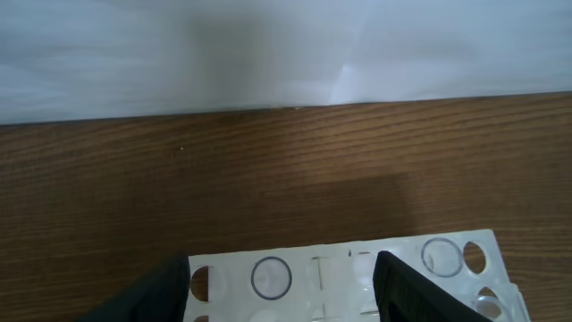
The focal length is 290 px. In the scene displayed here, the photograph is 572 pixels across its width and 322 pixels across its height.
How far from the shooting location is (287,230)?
0.251 m

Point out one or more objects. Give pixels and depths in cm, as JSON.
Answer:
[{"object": "white wall", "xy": [269, 54], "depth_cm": 22.8}, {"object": "rack", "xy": [357, 277], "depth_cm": 15.9}]

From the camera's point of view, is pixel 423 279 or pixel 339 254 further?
pixel 339 254

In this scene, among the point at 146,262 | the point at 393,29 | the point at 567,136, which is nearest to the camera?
the point at 393,29

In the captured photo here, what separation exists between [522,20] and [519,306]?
0.663 feet

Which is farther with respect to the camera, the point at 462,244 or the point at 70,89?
the point at 70,89

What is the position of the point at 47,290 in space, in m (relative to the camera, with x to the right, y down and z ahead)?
(-0.185, 0.102, 0.229)

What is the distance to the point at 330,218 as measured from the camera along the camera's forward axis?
0.256 meters

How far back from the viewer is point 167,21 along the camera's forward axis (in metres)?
0.191

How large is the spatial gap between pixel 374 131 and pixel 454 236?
146mm

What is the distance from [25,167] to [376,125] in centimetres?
33.6

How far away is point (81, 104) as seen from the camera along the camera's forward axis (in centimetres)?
26.3

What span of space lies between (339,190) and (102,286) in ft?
0.701

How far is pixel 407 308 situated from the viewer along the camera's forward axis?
6.9 cm

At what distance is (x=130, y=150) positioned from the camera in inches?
10.77

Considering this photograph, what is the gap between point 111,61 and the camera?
0.219m

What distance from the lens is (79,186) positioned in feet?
0.852

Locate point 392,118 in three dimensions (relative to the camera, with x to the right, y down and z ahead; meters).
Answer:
(0.116, -0.044, 0.297)
